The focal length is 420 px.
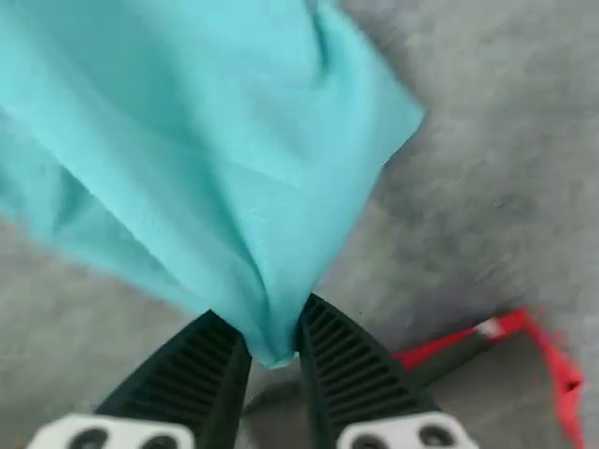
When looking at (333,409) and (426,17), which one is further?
(426,17)

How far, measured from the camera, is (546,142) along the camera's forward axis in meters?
0.218

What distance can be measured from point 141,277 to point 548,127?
0.720 ft

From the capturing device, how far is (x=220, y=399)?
3.40 inches

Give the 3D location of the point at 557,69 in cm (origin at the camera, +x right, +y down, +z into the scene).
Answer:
(12.2, -7.6, 20.7)

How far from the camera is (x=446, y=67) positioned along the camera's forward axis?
0.657 feet

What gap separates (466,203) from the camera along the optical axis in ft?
0.734

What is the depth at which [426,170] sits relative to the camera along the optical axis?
0.215m

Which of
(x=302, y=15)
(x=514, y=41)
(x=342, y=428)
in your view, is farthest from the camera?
(x=514, y=41)

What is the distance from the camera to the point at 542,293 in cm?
24.8

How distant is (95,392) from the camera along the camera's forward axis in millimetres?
237

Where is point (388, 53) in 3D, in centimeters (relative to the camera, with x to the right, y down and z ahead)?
(3.7, -7.9, 19.5)

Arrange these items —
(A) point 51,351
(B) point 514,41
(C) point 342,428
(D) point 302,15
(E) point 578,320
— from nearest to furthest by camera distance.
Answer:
(C) point 342,428
(D) point 302,15
(B) point 514,41
(A) point 51,351
(E) point 578,320

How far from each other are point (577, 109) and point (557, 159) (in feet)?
0.085

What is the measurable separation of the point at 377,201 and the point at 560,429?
15.6cm

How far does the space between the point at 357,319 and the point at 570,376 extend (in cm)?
12.1

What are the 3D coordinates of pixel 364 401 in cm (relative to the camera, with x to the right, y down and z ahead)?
(1.1, 3.6, 8.6)

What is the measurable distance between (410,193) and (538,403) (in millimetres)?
124

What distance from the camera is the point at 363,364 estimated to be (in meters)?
0.097

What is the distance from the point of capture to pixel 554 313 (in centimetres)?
25.4

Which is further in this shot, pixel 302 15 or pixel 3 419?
pixel 3 419

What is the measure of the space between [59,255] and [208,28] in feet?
0.426
